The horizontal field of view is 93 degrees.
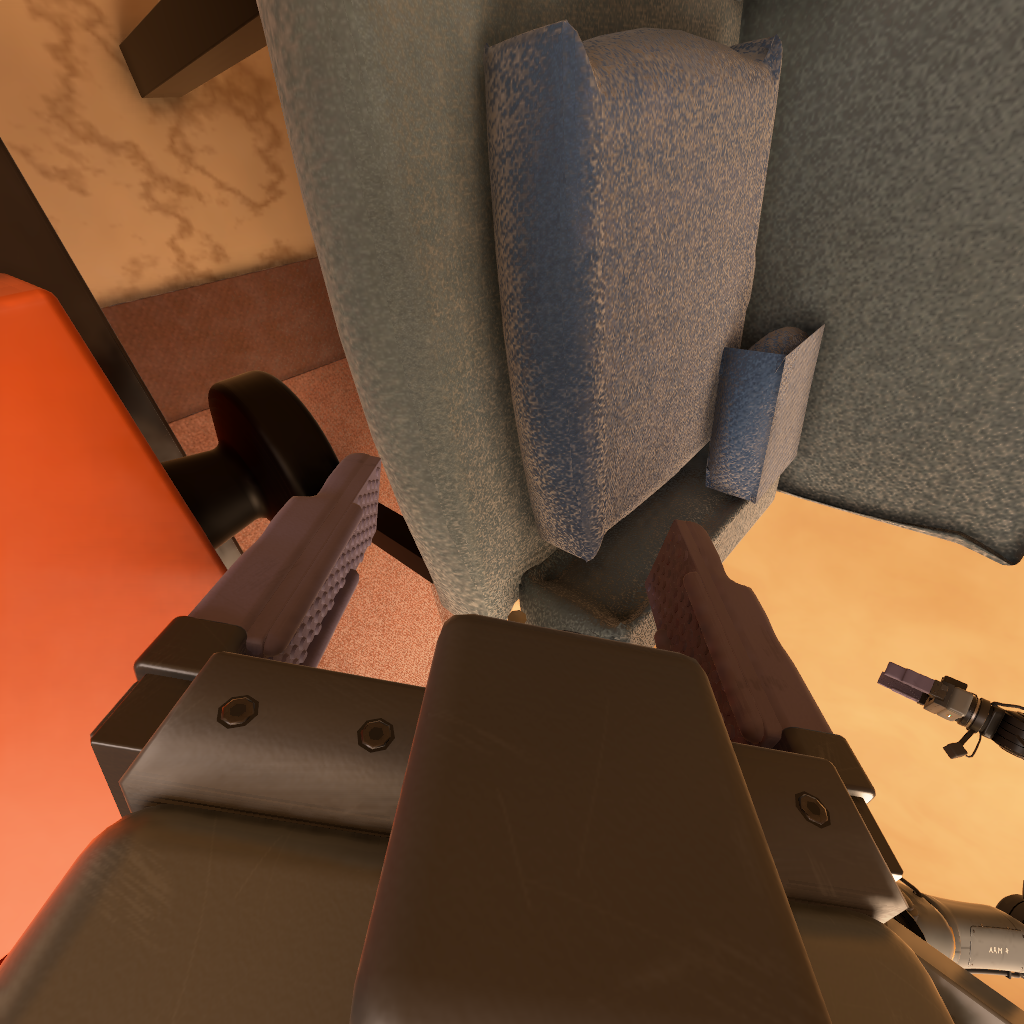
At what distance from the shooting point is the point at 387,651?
150.2 cm

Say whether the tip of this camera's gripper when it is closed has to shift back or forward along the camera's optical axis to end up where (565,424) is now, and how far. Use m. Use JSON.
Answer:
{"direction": "forward", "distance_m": 0.440}

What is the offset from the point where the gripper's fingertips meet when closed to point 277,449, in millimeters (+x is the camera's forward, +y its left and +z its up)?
(-22, 69, 22)

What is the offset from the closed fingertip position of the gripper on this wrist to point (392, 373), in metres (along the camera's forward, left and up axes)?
(0.404, 0.141, 0.164)

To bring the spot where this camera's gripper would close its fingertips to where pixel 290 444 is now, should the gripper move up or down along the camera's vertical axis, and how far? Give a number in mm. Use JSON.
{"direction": "up", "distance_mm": 23}

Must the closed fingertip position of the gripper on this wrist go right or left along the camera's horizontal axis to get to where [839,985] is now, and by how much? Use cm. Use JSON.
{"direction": "right", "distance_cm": 3.1}

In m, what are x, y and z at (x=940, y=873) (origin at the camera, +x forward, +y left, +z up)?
(2.381, -2.093, -1.766)

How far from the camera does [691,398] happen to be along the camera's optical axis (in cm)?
78.6

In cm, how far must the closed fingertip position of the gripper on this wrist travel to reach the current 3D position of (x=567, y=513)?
53.8

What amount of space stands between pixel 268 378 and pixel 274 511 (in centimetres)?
4.0

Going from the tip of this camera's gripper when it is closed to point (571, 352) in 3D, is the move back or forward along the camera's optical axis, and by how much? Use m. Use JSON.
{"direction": "forward", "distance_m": 0.388}

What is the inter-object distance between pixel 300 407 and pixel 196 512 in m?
0.041

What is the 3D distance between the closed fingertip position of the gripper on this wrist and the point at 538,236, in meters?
0.430

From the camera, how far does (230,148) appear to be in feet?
2.760

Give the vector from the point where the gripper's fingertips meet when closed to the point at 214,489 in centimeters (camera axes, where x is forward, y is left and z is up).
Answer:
(-1.8, 8.9, 1.1)

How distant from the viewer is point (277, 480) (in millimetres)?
141

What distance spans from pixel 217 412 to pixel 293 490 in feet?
0.120

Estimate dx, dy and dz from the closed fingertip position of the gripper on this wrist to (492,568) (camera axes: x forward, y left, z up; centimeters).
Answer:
(61.2, 3.4, -8.5)

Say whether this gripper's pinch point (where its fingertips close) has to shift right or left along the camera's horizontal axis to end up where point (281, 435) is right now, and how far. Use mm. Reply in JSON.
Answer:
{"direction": "left", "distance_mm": 68}

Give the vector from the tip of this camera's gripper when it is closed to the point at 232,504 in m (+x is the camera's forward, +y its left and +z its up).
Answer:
(-0.014, 0.086, 0.006)
